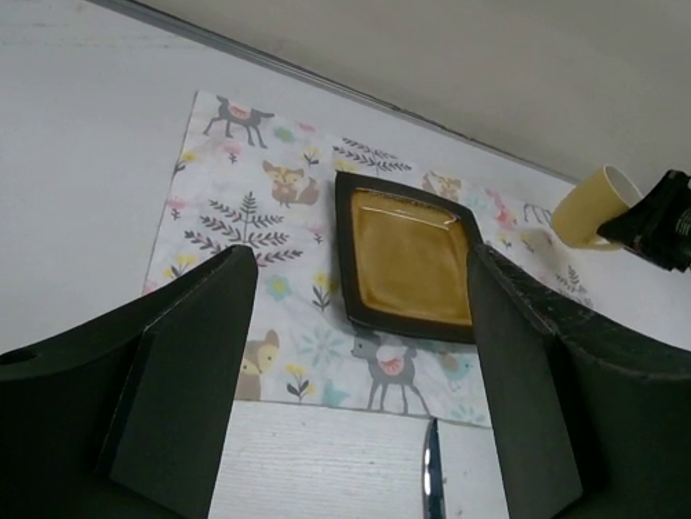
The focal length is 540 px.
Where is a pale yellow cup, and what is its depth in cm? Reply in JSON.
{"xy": [606, 195], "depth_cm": 64.9}
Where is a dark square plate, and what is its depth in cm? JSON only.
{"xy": [407, 239], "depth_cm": 62.4}
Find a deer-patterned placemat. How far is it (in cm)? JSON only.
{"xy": [254, 173], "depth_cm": 58.4}
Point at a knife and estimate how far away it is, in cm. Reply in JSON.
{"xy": [432, 471], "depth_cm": 46.2}
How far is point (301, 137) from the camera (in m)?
0.66
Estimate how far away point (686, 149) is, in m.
0.94
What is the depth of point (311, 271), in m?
0.53
